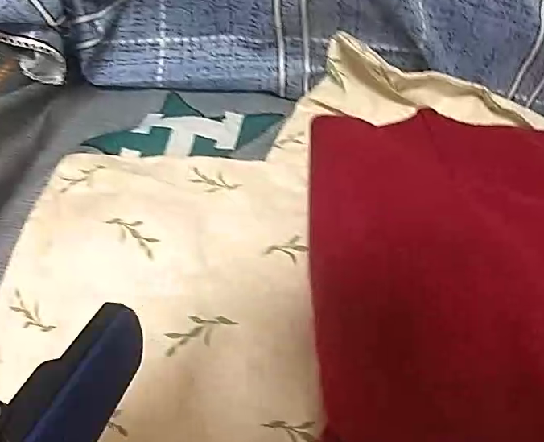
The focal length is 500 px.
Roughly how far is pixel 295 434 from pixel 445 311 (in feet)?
0.202

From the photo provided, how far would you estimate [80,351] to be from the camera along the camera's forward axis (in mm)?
93

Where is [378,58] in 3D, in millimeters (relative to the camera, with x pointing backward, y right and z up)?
(-243, 54, 84)

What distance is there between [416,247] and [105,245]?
0.121 metres

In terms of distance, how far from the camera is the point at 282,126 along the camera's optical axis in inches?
10.26

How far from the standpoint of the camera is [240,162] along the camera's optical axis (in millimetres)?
228

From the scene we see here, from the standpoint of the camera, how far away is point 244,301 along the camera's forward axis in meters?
0.179

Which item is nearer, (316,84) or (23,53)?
(23,53)

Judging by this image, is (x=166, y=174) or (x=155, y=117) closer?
(x=166, y=174)

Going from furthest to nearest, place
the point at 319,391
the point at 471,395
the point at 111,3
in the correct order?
the point at 111,3
the point at 319,391
the point at 471,395

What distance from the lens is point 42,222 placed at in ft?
0.679

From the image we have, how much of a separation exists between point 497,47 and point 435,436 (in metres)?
0.203

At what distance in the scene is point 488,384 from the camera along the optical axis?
13.3 centimetres

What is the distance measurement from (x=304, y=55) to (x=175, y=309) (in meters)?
0.166

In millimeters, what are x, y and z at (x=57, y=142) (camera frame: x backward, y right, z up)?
(-247, -117, 39)

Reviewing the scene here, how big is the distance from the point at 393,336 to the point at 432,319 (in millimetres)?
13

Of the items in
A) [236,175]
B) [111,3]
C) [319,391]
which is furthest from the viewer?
[111,3]

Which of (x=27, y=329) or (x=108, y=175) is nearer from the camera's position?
(x=27, y=329)

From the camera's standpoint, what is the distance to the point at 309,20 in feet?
0.808

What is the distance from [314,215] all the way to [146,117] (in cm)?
13.5

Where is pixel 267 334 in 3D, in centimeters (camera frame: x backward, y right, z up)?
(-17.1, -0.2, -4.0)

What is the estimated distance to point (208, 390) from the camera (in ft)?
0.518

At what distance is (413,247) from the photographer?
159 millimetres
